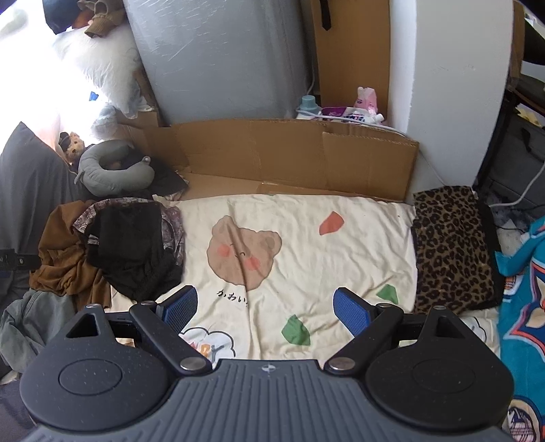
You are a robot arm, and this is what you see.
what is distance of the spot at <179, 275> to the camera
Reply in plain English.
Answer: The camera's distance to the spot at <179, 275> comes out to 606 mm.
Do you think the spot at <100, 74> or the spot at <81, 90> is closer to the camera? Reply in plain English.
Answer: Weighing the spot at <100, 74> against the spot at <81, 90> for camera distance, the nearer is the spot at <100, 74>.
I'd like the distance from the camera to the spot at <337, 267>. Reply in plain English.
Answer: The distance between the lens and the spot at <337, 267> is 562 mm.
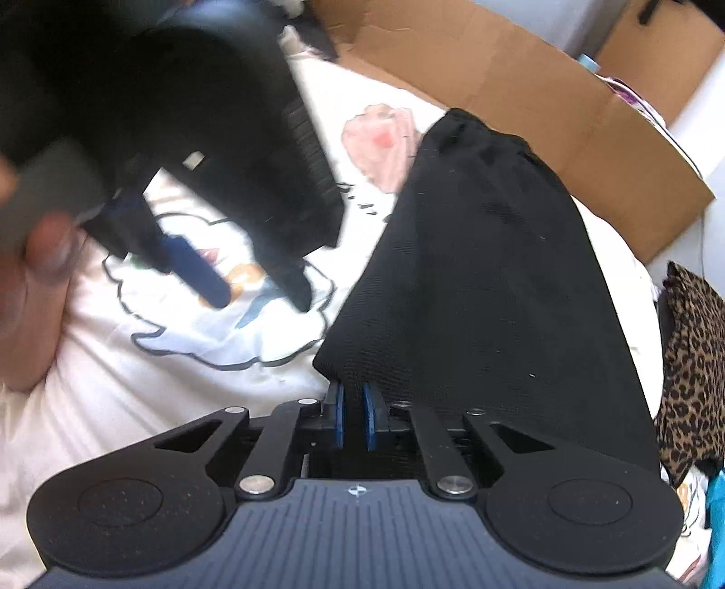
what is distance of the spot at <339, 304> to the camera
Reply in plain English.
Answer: The camera's distance to the spot at <339, 304> comes out to 241 mm.
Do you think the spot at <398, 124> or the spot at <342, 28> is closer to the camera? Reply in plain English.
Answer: Weighing the spot at <398, 124> against the spot at <342, 28> for camera distance, the nearer is the spot at <398, 124>.
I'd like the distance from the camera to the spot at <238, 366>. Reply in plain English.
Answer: The distance between the lens and the spot at <238, 366> is 200 mm.
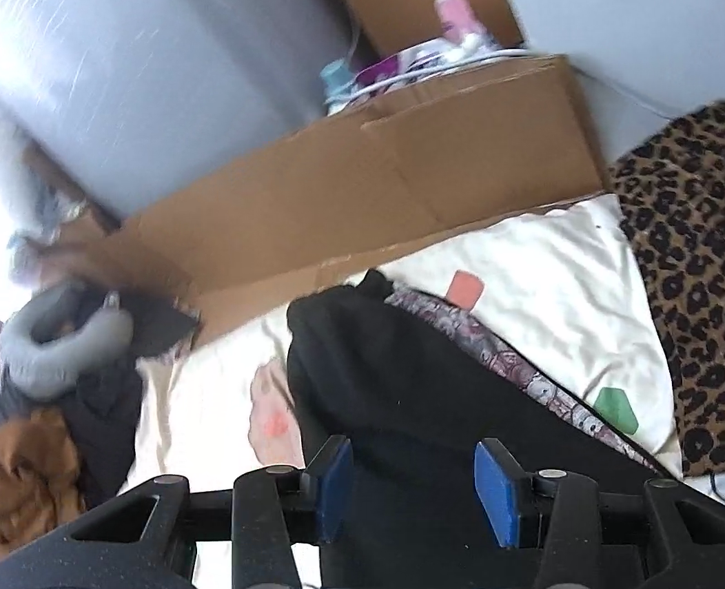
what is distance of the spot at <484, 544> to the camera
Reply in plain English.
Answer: The camera's distance to the spot at <484, 544> comes out to 405 mm.
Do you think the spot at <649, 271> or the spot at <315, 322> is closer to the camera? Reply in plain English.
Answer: Weighing the spot at <649, 271> against the spot at <315, 322> for camera distance, the nearer is the spot at <649, 271>.
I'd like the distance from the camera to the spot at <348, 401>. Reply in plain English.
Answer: The distance between the lens and the spot at <348, 401> is 566 mm.
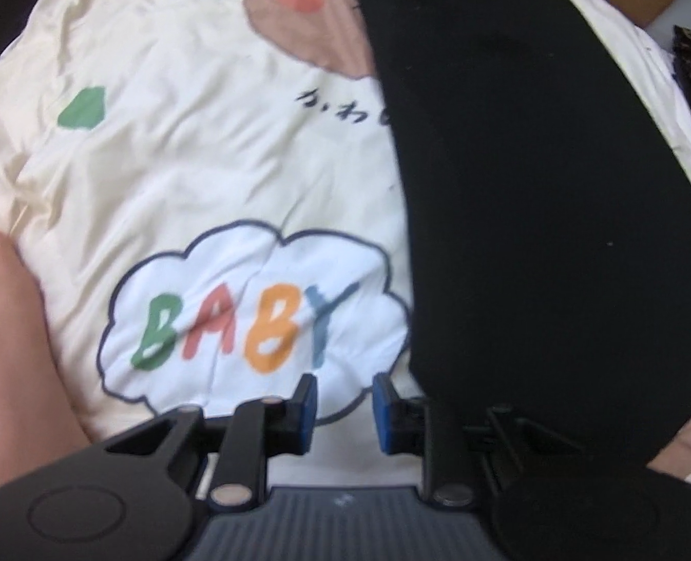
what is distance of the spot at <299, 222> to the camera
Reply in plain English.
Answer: The camera's distance to the spot at <299, 222> comes out to 225 mm.
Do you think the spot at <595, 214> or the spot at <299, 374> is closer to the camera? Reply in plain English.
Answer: Weighing the spot at <595, 214> against the spot at <299, 374> for camera distance, the nearer is the spot at <299, 374>.
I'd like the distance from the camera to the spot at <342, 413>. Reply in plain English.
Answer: The distance between the lens and the spot at <342, 413> is 200 mm.
